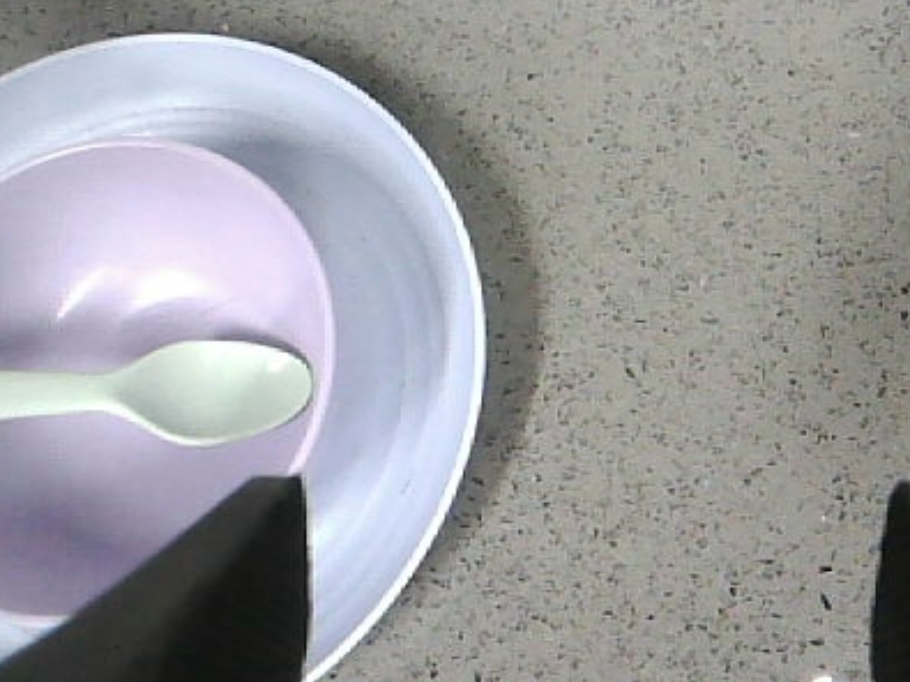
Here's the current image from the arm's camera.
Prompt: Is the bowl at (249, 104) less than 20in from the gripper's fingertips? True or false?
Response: true

